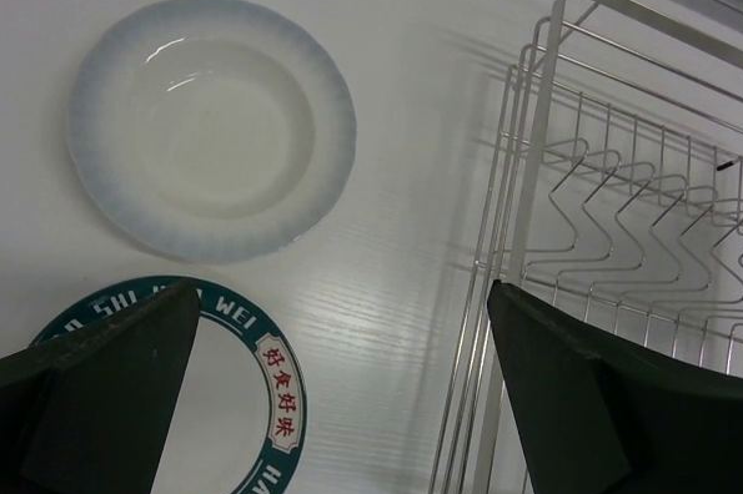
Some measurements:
Prompt: Which side should I shove the blue lettered-rim plate at pixel x=254, y=343 from, right or left, so it slides out of the frame across the more distant side edge?
Response: left

Prompt: Would a gripper starting at the left edge of the image have more or less risk of hitting the white plate at pixel x=212, y=130 than one at the right edge?
Response: more

Prompt: Suppose the robot wants the dish rack at pixel x=621, y=217 to leave its view as fast as possible. Should it rotate the camera right or left?
Response: left

